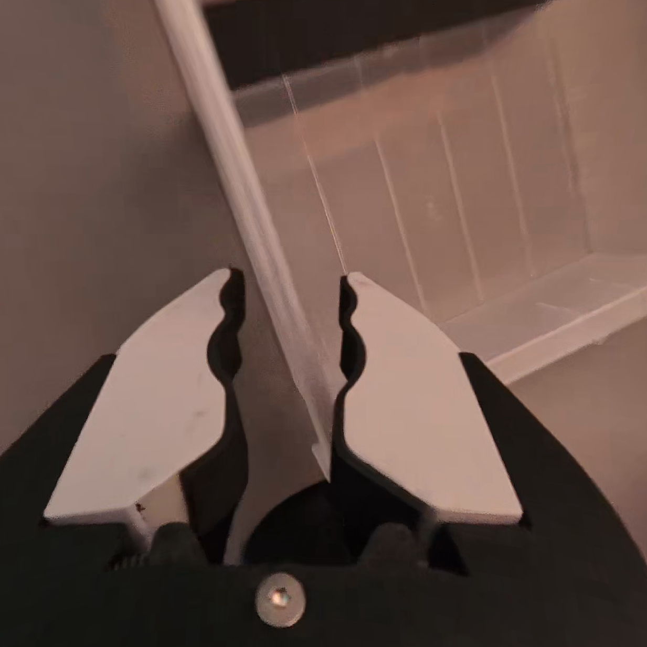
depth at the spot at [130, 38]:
0.16 metres
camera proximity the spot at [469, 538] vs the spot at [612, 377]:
The spot at [469, 538]
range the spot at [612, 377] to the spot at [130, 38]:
0.31 metres
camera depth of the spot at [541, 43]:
0.22 metres
